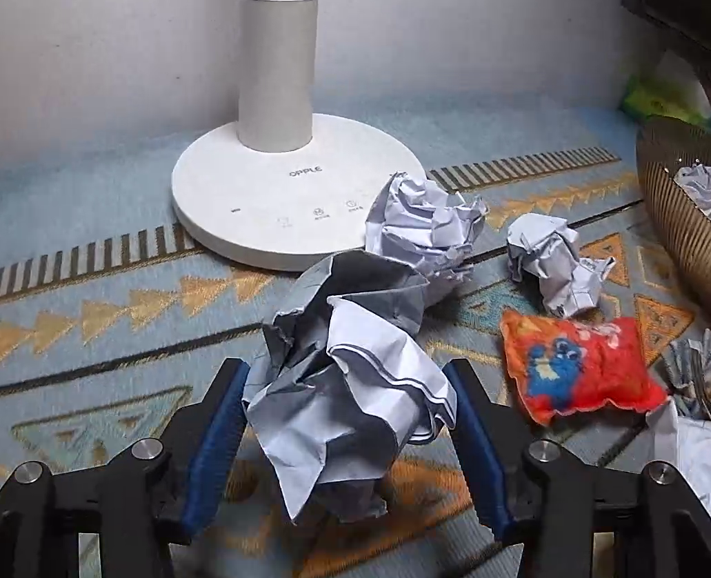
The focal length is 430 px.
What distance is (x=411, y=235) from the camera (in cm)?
17.1

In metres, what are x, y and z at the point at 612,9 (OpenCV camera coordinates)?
(0.320, -0.333, 0.363)

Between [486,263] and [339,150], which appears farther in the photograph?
[339,150]

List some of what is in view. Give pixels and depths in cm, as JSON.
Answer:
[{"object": "crumpled paper wad", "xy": [347, 391], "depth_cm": 8.8}, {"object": "white desk lamp", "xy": [278, 74], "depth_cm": 21.6}]

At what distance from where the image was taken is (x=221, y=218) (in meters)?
0.205

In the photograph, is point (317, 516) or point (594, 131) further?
point (594, 131)

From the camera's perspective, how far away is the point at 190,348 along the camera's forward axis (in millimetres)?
170

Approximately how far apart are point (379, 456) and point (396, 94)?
326mm

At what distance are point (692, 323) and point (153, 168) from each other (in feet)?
1.225

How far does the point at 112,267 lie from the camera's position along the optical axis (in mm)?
193

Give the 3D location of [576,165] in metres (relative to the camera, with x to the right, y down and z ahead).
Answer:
(0.199, -0.107, 0.331)

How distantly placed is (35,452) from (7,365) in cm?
4.9

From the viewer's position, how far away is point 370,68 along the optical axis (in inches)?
12.33

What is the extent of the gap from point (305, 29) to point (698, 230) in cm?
24.9

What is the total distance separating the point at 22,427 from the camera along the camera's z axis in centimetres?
12.8

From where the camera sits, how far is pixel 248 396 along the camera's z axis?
0.099 m

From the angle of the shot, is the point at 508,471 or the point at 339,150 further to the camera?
the point at 339,150

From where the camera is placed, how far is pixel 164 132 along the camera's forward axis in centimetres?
27.5
